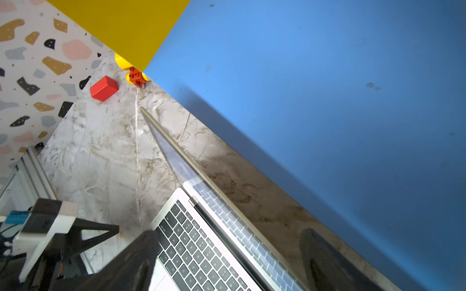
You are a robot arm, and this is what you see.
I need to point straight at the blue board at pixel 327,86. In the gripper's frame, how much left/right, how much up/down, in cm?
Right by 8.3 centimetres / up by 6.7 centimetres
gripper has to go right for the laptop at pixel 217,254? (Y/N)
N
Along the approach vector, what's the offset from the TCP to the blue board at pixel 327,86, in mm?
About 84 millimetres
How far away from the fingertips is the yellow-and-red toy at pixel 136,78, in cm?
About 39.8 centimetres
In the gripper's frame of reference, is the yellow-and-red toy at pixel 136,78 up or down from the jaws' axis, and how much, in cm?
Up by 4.8 centimetres
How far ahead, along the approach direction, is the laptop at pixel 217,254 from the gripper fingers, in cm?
About 10.9 centimetres
